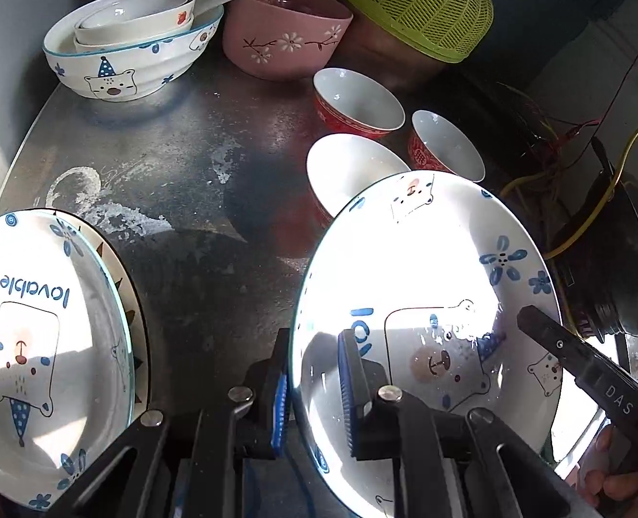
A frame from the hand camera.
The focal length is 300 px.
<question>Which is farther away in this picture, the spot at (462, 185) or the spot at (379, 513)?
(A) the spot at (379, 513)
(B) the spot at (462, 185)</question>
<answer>(B)</answer>
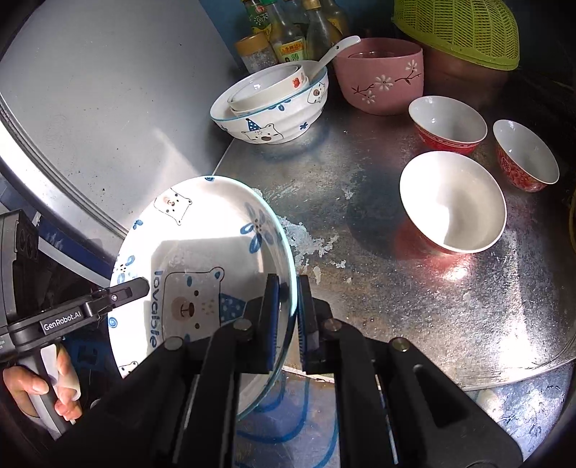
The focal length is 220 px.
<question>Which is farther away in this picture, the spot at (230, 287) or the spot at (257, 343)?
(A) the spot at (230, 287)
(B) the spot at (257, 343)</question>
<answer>(A)</answer>
